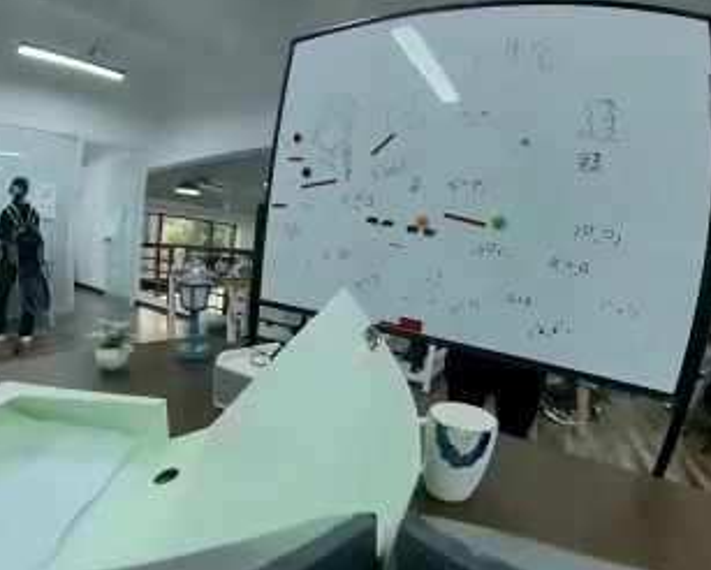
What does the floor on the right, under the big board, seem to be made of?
It looks like wood, or something with a wood-like finish.
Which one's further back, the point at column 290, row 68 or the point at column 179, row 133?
point at column 179, row 133
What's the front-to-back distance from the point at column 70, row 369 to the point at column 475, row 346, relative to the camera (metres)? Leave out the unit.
0.214
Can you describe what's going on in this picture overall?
This looks like an office, with a dark desk in the foreground holding pale green objects, a mug, a small potted plant and a lantern-shaped item. A big board covered in scribbles and doodled faces stands behind the desk. On the left, someone with a backpack is near a glass partition.
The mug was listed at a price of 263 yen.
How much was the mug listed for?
The mug was listed at 263 yen.
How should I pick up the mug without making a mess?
Keep it upright and lift it gently with a steady grip, since it could have liquid inside.
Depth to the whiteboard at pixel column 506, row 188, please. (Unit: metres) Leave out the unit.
0.738
